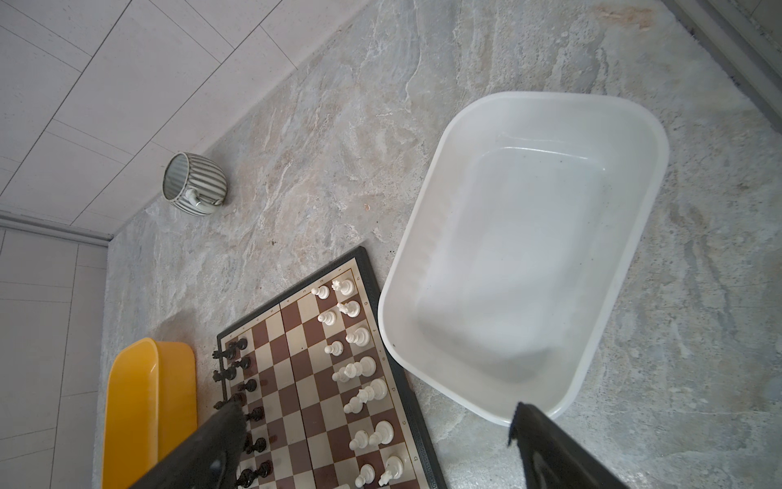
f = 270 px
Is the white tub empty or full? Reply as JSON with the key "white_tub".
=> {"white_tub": "empty"}
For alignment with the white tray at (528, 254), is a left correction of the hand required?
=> No.
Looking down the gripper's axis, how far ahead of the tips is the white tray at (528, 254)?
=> Looks like 179 millimeters.
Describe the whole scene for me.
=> A chequered game board, a large white tub, a yellow container and a striped cup sit on a grey, marbled surface. Pale tiles run along the edge of the surface, and dark, blurry gripper fingers show at the bottom of the photo.
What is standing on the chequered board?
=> Black and white chess pieces
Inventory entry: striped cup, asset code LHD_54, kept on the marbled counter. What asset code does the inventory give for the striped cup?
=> LHD_54
